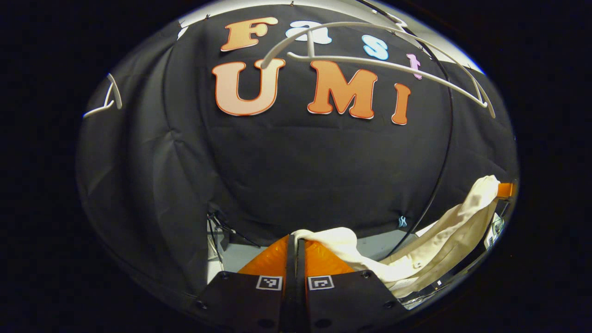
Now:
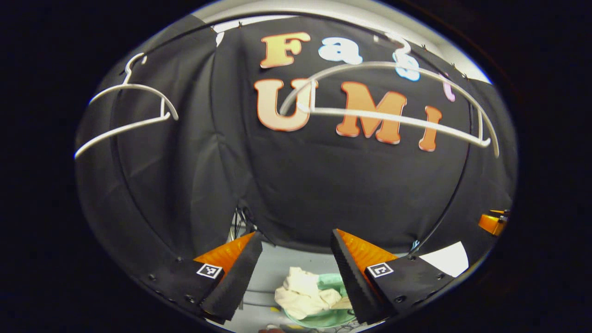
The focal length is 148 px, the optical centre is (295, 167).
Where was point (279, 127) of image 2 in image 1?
[242, 112]
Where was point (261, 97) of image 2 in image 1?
[219, 82]
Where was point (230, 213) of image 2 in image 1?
[203, 220]
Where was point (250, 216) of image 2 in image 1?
[225, 220]
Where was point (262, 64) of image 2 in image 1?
[222, 49]
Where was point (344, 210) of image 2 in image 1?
[325, 196]
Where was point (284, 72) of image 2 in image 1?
[247, 54]
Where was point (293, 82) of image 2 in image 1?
[257, 63]
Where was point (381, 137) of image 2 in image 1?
[355, 113]
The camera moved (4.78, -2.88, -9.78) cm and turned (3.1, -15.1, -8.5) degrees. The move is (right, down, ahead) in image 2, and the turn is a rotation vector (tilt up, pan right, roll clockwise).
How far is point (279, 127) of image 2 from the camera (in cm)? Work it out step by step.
Match in image 1: (242, 112)
Lens distortion: too large to triangulate
Depth by eye: about 74.7 cm
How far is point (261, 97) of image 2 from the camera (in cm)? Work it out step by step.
Match in image 1: (219, 82)
Lens distortion: too large to triangulate
Depth by eye: about 68.8 cm
